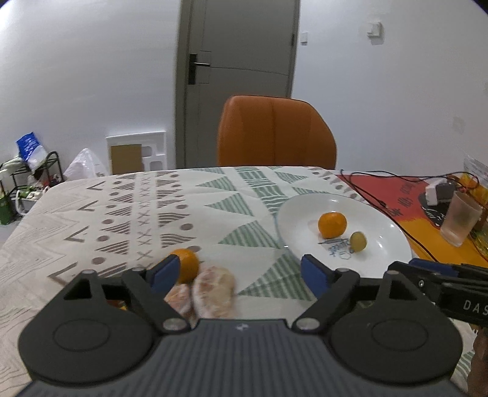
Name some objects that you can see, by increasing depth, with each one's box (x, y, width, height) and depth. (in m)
- pink brown oval fruit: [193, 266, 42, 52]; 0.216 m
- orange fruit: [170, 249, 29, 35]; 0.227 m
- small green fruit: [350, 231, 17, 22]; 0.279 m
- orange fruit: [318, 212, 29, 27]; 0.292 m
- white plate: [276, 194, 136, 84]; 0.323 m
- brown leather chair: [217, 96, 119, 73]; 0.721 m
- white plastic bag: [64, 148, 44, 32]; 1.251 m
- gray door: [185, 0, 114, 168]; 1.331 m
- brown cardboard box: [110, 144, 34, 31]; 1.470 m

